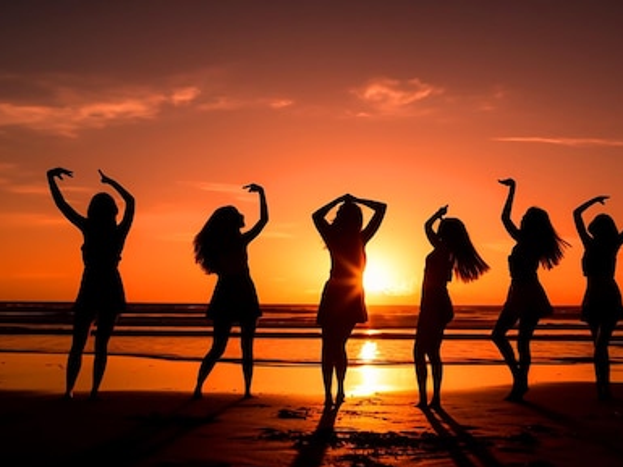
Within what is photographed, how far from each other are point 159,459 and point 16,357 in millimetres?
13288

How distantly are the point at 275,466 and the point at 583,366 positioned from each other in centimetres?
1269

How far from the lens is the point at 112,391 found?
11510mm

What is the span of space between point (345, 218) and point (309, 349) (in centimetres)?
1258

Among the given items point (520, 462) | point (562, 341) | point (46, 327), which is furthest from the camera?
point (46, 327)

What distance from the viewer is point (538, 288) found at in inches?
409

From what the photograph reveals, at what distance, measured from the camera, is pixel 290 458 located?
6489 millimetres

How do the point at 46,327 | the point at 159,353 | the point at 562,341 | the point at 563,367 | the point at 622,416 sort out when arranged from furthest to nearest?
the point at 46,327, the point at 562,341, the point at 159,353, the point at 563,367, the point at 622,416

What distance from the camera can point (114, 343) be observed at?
24167 millimetres

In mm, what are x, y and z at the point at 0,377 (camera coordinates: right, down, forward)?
(-5278, 2460, 13876)

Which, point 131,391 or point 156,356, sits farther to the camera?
point 156,356

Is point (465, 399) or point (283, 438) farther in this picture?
point (465, 399)

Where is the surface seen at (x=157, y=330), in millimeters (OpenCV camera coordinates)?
(-6360, 4042, 33358)

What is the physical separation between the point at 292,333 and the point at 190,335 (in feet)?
13.4

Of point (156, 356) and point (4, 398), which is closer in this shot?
point (4, 398)

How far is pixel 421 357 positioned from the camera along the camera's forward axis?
395 inches

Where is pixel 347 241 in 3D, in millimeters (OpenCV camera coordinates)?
(446, 102, 9853)

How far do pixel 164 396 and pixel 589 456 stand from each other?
6.23 metres

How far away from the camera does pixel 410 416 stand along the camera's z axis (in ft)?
29.5

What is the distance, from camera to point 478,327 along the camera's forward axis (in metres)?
38.0

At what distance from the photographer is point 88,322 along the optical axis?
32.6 feet

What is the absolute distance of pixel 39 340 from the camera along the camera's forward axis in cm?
2551

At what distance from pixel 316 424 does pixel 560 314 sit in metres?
60.4
